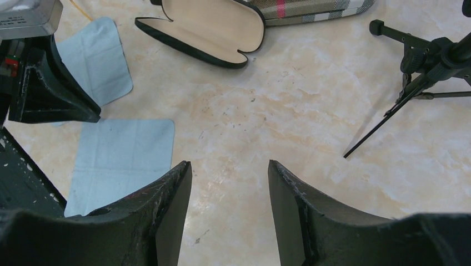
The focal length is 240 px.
Which direction, left or right, aligns the end effector with the cloth at [90, 51]? Answer: left
Which direction, left or right, aligns the end effector with the case at [213, 29]? Answer: left
Along the line the hand is pointing, how far ahead of the fingertips does the case at [213, 29] lie (cm)? Answer: approx. 25.2 centimetres
What forward distance along the gripper's pointing direction separates the fingertips from the cloth at [90, 51] (cm)? Answer: approx. 25.5 centimetres
